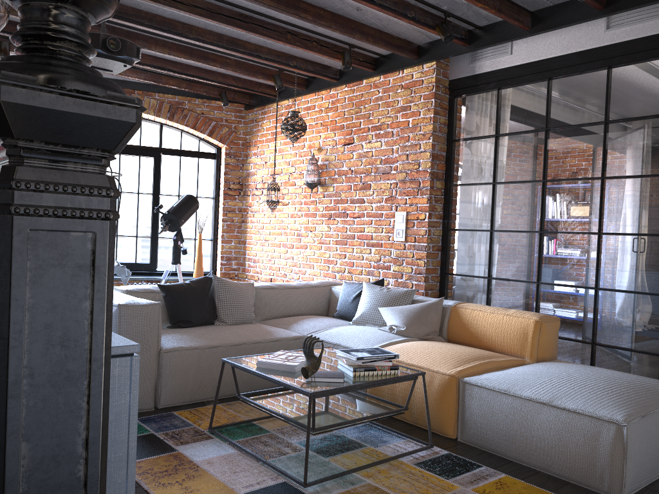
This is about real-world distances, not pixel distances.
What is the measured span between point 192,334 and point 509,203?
8.36 ft

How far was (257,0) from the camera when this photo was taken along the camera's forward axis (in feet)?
12.3

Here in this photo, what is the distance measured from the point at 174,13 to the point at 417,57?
1.98 meters

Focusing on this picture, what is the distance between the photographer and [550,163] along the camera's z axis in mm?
4143

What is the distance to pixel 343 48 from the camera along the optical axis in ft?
16.2

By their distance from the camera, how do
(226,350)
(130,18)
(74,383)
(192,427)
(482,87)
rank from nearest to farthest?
(74,383) < (192,427) < (226,350) < (130,18) < (482,87)

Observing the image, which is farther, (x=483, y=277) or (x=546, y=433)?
(x=483, y=277)

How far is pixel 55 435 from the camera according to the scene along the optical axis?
79 cm

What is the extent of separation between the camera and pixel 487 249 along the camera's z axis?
14.9ft

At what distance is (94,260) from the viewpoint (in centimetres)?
81

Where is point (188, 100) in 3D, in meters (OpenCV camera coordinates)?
(-1.66, -1.76, 6.69)

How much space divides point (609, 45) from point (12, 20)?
457cm

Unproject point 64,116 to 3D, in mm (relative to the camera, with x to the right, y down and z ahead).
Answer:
(-350, -177, 752)

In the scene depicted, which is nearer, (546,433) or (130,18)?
(546,433)

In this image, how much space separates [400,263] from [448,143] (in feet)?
3.61

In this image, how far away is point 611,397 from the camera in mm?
2731

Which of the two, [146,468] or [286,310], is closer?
[146,468]

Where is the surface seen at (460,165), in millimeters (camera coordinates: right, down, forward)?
(1090, -709, 4751)

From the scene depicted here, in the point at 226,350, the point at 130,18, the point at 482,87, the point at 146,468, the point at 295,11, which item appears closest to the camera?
the point at 146,468

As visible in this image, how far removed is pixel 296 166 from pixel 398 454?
12.8 ft

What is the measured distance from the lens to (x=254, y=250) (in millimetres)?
6758

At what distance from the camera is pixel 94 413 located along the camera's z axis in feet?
2.68

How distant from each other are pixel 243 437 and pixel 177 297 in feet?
4.53
